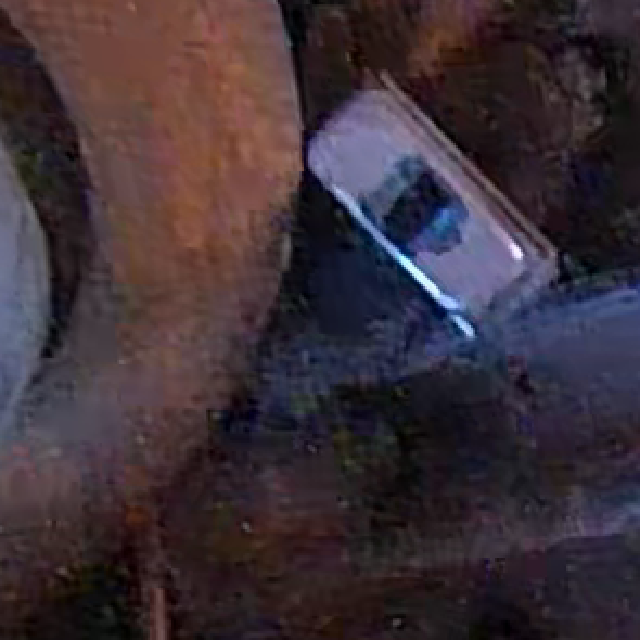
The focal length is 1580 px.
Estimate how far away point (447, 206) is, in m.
0.419
